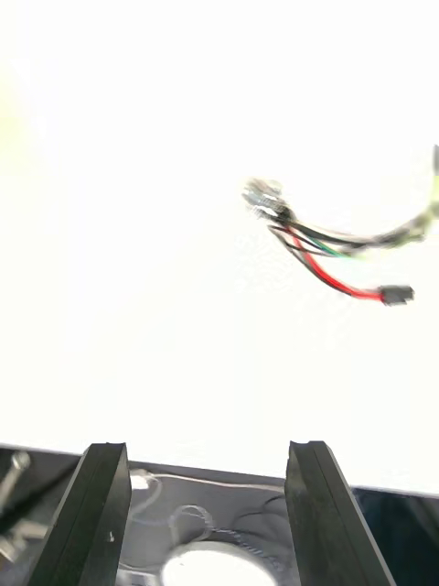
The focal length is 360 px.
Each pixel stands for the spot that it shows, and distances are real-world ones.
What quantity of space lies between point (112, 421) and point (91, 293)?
0.529ft

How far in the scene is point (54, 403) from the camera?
0.422 metres

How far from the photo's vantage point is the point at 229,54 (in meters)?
0.273

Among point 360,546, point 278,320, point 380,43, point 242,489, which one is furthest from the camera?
point 242,489

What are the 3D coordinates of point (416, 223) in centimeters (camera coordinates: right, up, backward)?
(16.7, 5.7, -29.7)

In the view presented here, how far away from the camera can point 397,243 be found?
1.000ft

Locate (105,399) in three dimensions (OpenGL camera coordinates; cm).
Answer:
(-12.7, -12.4, -41.0)

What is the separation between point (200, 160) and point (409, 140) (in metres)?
0.166

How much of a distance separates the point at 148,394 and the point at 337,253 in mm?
249

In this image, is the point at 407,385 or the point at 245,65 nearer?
the point at 245,65

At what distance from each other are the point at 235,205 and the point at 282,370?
0.561 feet

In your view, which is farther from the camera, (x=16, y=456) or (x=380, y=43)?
(x=16, y=456)

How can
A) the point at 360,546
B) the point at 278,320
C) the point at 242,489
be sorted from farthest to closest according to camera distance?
the point at 242,489, the point at 278,320, the point at 360,546

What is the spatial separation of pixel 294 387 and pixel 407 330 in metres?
0.121

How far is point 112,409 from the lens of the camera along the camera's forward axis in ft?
1.357

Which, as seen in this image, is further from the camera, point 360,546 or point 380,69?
point 380,69

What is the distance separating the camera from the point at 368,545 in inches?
2.71

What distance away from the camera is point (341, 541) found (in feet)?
0.230

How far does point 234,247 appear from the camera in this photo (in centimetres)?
32.7

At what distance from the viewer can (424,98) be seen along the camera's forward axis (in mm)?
266

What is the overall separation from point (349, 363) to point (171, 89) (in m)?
0.295

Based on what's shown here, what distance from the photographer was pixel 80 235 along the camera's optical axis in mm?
343

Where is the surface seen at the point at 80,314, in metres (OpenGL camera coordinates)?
(-0.142, -0.024, -0.374)
